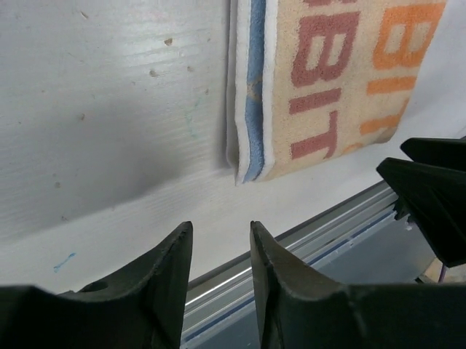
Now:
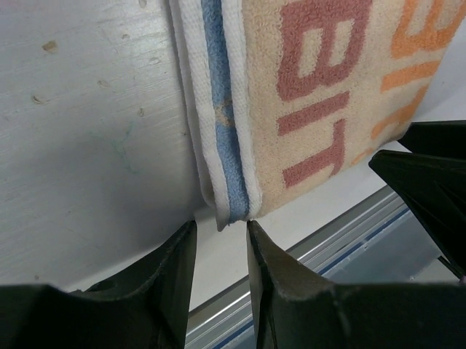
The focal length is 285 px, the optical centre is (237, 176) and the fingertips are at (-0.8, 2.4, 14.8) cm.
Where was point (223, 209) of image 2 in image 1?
[243, 167]
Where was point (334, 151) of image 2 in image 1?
[329, 137]
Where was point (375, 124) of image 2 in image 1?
[363, 121]
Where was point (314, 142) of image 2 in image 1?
[314, 126]
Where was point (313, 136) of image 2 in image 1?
[314, 120]
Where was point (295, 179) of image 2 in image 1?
[299, 154]
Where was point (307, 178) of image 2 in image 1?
[308, 155]
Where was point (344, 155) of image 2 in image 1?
[337, 141]
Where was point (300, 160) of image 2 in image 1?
[304, 138]
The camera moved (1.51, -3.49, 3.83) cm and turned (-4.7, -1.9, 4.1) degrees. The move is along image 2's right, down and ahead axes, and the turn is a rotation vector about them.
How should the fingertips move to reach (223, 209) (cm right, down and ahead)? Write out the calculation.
Match in image 1: (243, 167)
Lens distortion: small
Corrected for the turn = (243, 167) rotated by (4.7, 1.9, -4.1) degrees = (251, 143)
Shift in y = 143 - 209 = -66 px
Pixels from centre = 143 - 176 = -33 px
Depth = (focal length · move down - pixels from centre · move ahead) / shift = (285 · (-3.49) - (-33) · 3.83) / (-66) = (-994.65 - (-126.39)) / (-66) = -868.26 / (-66) = 13.2 cm
Right of the camera = (x - centre x) · depth / focal length = (223 - 237) · 13.2 / 285 = -0.6 cm
Down from the camera = (y - centre y) · depth / focal length = (209 - 176) · 13.2 / 285 = 1.5 cm
Offset = (right, down, depth) - fingertips = (-0.6, 1.5, 13.2) - (-0.8, 2.4, 14.8) = (0.2, -0.9, -1.6) cm
Between the fingers? no
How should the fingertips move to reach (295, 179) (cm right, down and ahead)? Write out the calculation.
Match in image 1: (299, 154)
Lens distortion: small
Corrected for the turn = (299, 154) rotated by (4.7, 1.9, -4.1) degrees = (307, 125)
Shift in y = 125 - 179 = -54 px
Pixels from centre = 125 - 176 = -51 px
Depth = (focal length · move down - pixels from centre · move ahead) / shift = (285 · (-3.49) - (-51) · 3.83) / (-54) = (-994.65 - (-195.33)) / (-54) = -799.32 / (-54) = 14.8 cm
Right of the camera = (x - centre x) · depth / focal length = (295 - 237) · 14.8 / 285 = 3.0 cm
Down from the camera = (y - centre y) · depth / focal length = (179 - 176) · 14.8 / 285 = 0.2 cm
Offset = (right, down, depth) - fingertips = (3.0, 0.2, 14.8) - (-0.8, 2.4, 14.8) = (3.8, -2.2, 0.0) cm
Between the fingers? no
